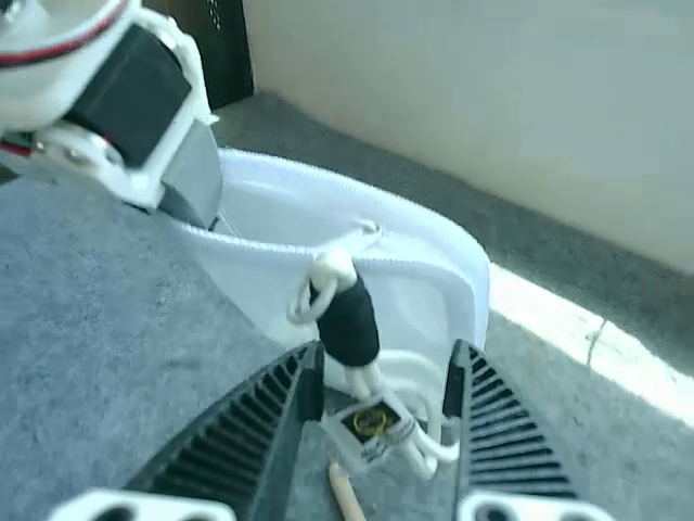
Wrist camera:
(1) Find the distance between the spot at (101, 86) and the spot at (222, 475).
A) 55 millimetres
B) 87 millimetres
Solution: B
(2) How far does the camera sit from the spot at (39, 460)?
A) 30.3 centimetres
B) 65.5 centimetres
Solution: A
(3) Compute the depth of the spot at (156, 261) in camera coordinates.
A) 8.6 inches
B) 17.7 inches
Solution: B
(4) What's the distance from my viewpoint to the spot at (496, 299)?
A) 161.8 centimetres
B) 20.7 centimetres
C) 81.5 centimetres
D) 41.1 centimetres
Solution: D
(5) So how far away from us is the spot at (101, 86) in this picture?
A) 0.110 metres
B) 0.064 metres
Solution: A
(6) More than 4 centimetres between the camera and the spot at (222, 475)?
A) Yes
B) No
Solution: A
